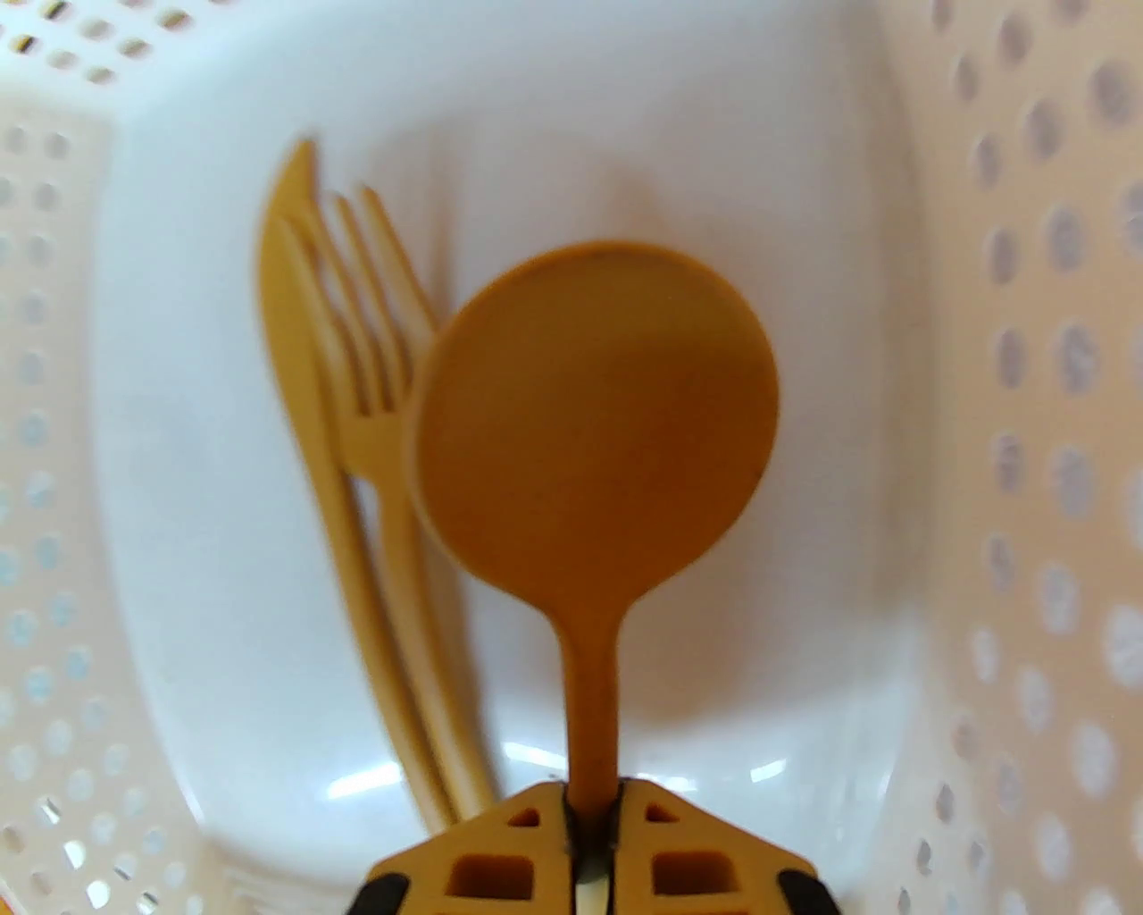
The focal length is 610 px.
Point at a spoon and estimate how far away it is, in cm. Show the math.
Position in the image: (593, 417)
Opposite edges: (409, 447), (681, 569)
Size in the image = √((681 − 409)² + (569 − 447)²) = 298 px
Physical size ≈ 3.8 cm
Distance from the camera = focal length × physical size / size in the image = 610 × 3.8 / 298 = 7.8 cm
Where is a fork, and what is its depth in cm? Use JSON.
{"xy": [367, 366], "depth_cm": 9.7}
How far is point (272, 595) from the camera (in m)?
0.111
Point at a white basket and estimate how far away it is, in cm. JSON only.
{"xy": [914, 179], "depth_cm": 8.0}
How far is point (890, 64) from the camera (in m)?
0.075
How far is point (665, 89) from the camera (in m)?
0.083
